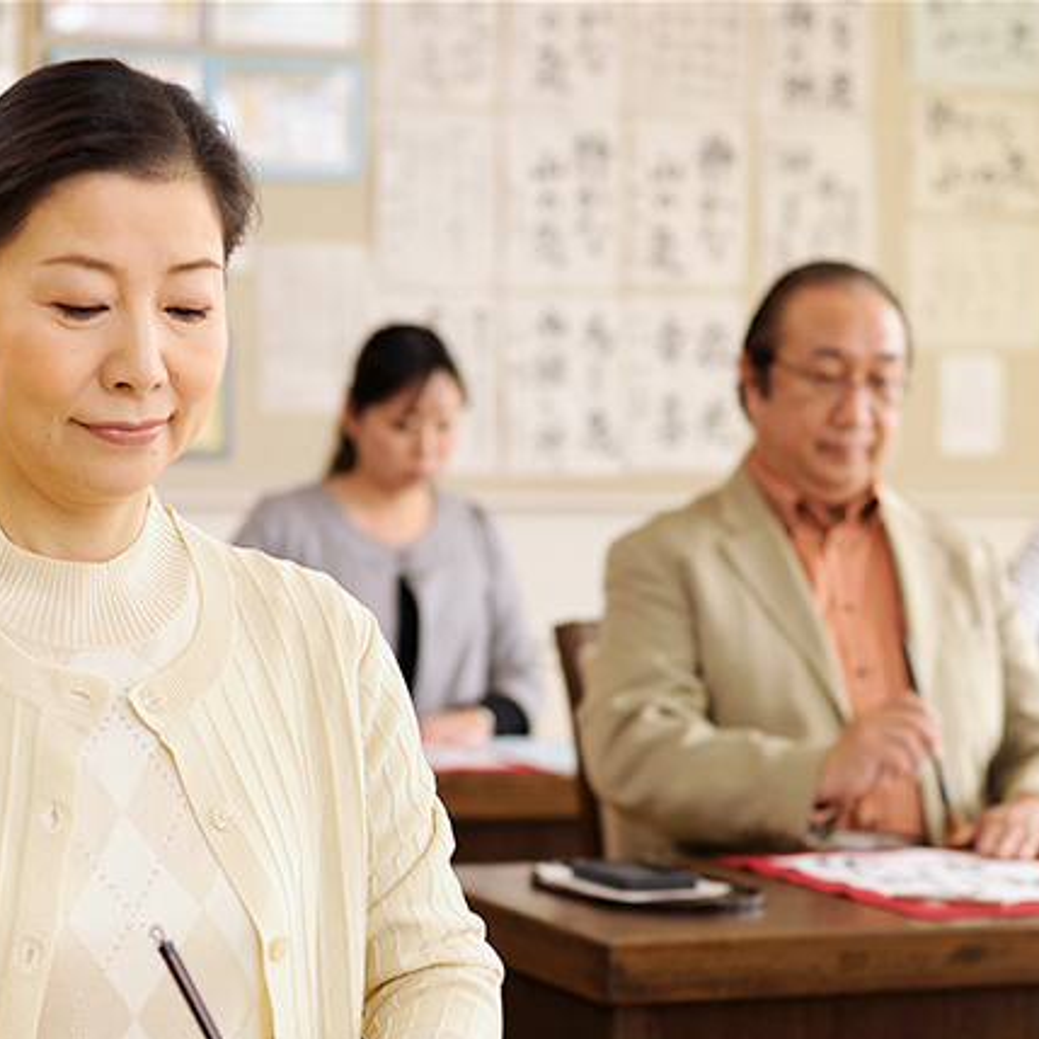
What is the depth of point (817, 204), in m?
5.715
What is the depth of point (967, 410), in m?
5.859
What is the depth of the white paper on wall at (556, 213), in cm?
552.3
